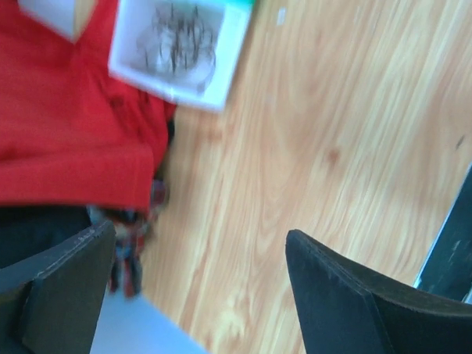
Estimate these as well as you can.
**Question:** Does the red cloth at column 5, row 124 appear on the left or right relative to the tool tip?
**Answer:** left

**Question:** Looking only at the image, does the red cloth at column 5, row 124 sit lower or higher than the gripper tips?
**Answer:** higher

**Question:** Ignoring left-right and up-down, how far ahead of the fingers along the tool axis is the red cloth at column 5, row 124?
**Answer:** 7.5 inches

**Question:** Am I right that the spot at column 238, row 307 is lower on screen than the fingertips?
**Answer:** yes

